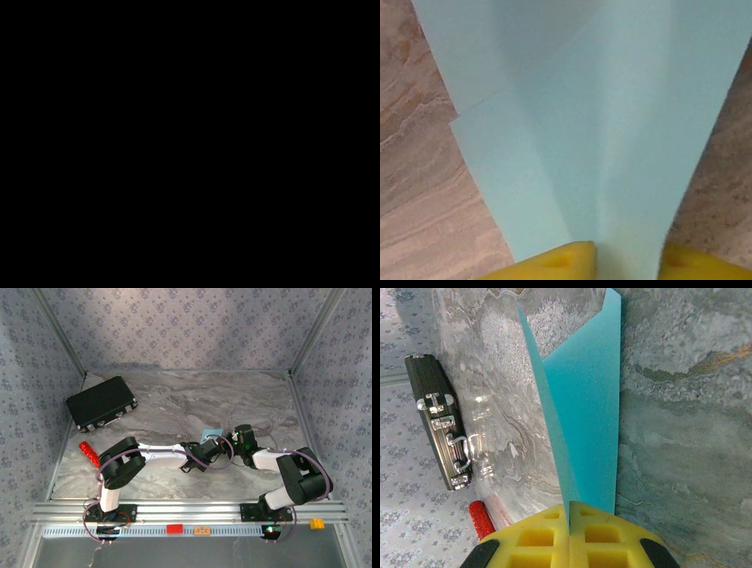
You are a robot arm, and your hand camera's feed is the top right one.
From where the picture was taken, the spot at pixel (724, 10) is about 91mm away.
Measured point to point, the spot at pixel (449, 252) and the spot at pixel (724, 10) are 89mm apart.
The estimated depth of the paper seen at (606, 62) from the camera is 99mm.
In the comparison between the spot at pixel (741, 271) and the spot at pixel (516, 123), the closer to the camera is the spot at pixel (741, 271).
